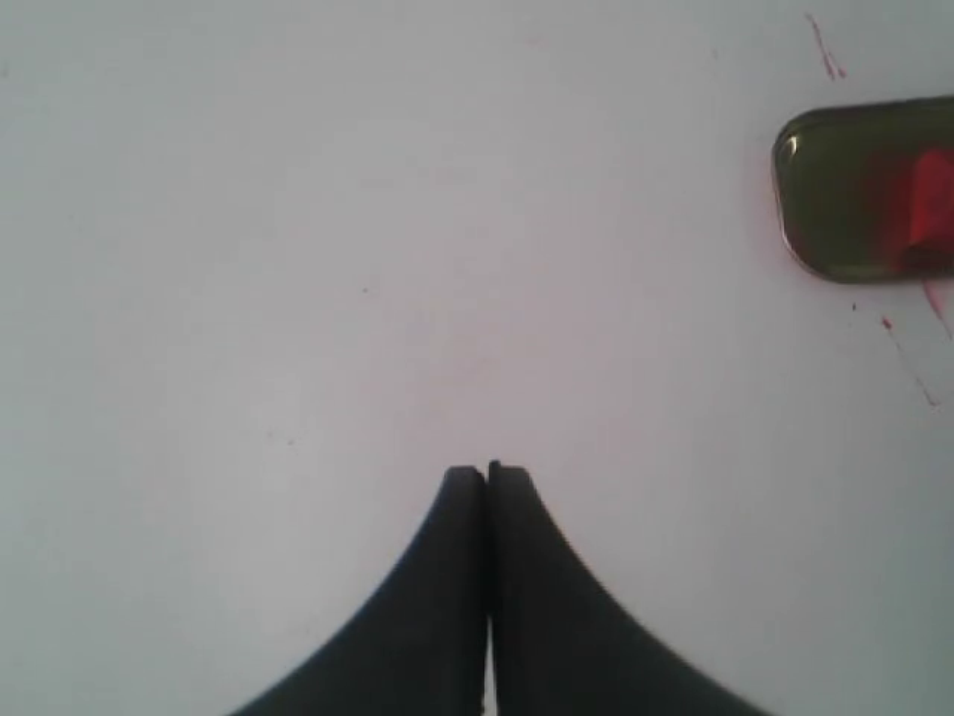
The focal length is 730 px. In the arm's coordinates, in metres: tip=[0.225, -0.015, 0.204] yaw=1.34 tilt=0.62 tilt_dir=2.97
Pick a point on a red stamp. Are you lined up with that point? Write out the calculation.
Red stamp: at (932, 202)
Going straight down, the gripper lands at: (498, 520)
Gap right in the image ~ 0.196 m
Gap up in the image ~ 0.140 m
Image right, in the arm's axes = (cos(yaw), sin(yaw)) = (cos(1.34), sin(1.34)) = (0.229, 0.973)
Image up, in the arm's axes = (-sin(yaw), cos(yaw)) = (-0.973, 0.229)
Move = gap right * image right + gap up * image up = 0.196 * (0.229, 0.973) + 0.140 * (-0.973, 0.229) = (-0.091, 0.223) m
Target = tip + move = (0.225, -0.015) + (-0.091, 0.223) = (0.134, 0.208) m
Length of the move = sqrt((-0.091)**2 + 0.223**2) = 0.241 m
Lined up (within 0.02 m)? 0.241 >= 0.02, so no
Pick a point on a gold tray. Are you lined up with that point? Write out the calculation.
Gold tray: at (842, 185)
Going straight down, the gripper lands at: (498, 520)
Gap right in the image ~ 0.158 m
Gap up in the image ~ 0.148 m
Image right, in the arm's axes = (cos(yaw), sin(yaw)) = (cos(1.34), sin(1.34)) = (0.229, 0.973)
Image up, in the arm's axes = (-sin(yaw), cos(yaw)) = (-0.973, 0.229)
Move = gap right * image right + gap up * image up = 0.158 * (0.229, 0.973) + 0.148 * (-0.973, 0.229) = (-0.108, 0.188) m
Target = tip + move = (0.225, -0.015) + (-0.108, 0.188) = (0.117, 0.173) m
Length of the move = sqrt((-0.108)**2 + 0.188**2) = 0.217 m
Lined up (within 0.02 m)? 0.217 >= 0.02, so no
